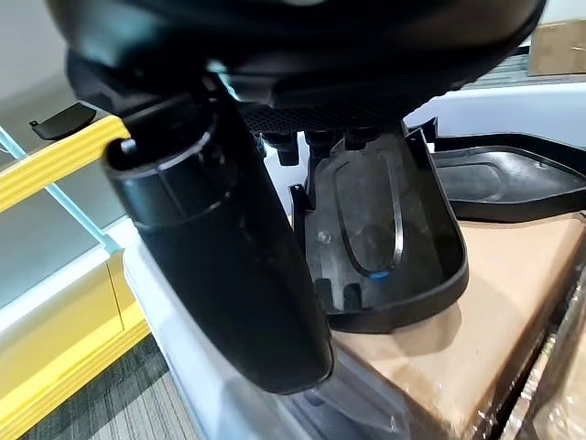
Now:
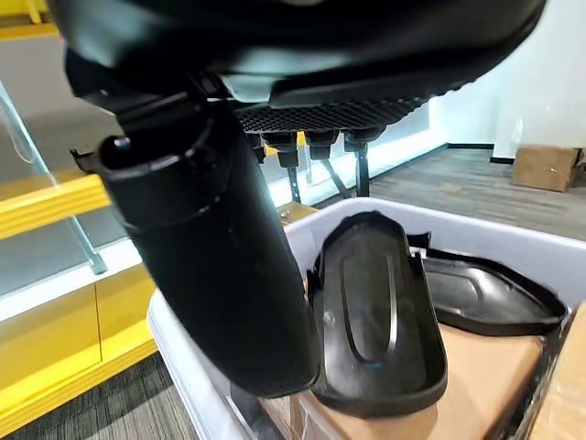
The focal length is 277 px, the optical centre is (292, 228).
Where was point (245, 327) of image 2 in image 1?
on the gripper
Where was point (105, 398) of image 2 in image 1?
[145, 362]
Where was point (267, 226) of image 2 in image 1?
on the gripper
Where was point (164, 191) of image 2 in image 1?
on the gripper
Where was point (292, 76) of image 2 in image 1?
on the gripper
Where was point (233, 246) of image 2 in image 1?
on the gripper
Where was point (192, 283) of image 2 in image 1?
on the gripper
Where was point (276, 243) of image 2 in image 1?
on the gripper
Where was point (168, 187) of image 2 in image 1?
on the gripper
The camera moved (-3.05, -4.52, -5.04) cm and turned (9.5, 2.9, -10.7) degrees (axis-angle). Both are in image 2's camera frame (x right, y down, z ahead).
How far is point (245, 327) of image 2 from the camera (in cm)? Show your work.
Same point in image 1: it moves with the camera, so can't triangulate
Depth ≈ 6.9 cm
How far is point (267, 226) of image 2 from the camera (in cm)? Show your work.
Same point in image 1: it moves with the camera, so can't triangulate
Depth ≈ 6.7 cm
